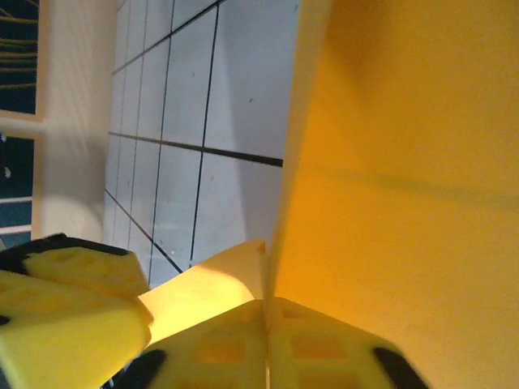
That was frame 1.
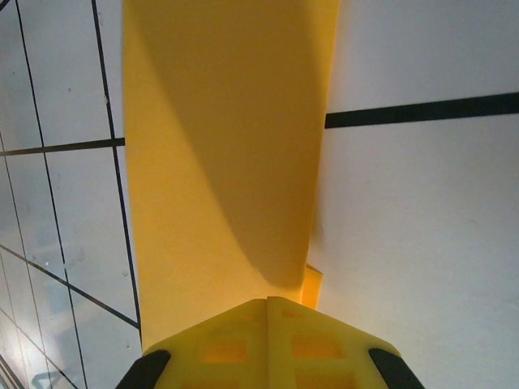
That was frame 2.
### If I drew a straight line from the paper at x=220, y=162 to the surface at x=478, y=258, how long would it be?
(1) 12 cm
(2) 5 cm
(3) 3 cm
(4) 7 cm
4

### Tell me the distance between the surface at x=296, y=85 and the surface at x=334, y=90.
1 cm

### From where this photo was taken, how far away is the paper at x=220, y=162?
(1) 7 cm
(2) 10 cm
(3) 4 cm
2

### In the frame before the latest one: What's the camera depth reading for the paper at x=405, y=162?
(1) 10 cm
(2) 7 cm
1

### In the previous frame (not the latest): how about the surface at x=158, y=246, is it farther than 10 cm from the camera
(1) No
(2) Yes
2

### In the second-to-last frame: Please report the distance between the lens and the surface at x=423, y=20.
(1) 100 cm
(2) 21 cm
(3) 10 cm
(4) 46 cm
3

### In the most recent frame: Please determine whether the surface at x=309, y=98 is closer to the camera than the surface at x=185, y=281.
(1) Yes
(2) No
1

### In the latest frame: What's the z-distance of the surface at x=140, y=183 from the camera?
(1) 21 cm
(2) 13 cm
2

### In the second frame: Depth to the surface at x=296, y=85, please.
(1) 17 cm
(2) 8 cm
2

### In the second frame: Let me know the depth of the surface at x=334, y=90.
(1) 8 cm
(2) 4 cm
1

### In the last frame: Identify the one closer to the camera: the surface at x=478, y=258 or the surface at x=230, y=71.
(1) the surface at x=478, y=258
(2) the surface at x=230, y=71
1

